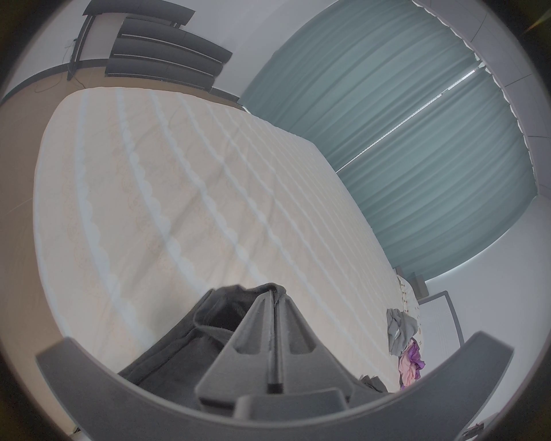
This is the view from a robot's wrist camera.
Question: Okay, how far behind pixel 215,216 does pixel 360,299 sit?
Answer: 18.8 cm

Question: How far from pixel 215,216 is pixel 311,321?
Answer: 23.7 cm

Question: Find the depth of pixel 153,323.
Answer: 9.6 cm

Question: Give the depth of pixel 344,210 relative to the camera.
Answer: 73.5 cm

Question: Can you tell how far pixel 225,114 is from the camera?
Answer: 37.9 cm

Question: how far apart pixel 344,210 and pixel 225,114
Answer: 68.2 cm

